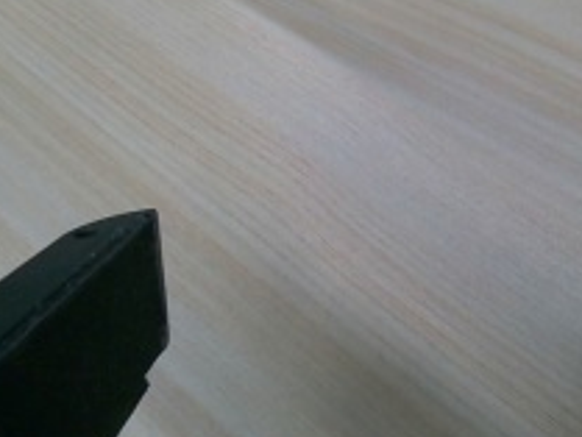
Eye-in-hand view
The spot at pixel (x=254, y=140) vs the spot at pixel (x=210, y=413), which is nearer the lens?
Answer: The spot at pixel (x=210, y=413)
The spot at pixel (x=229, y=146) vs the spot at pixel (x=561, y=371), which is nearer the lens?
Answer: The spot at pixel (x=561, y=371)
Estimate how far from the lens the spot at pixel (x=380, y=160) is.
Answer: 14.4 cm
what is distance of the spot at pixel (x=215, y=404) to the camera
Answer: 13.1 cm
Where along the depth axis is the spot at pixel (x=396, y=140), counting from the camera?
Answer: 14.5 cm
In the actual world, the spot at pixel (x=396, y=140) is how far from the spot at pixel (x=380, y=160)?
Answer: 0.7 cm
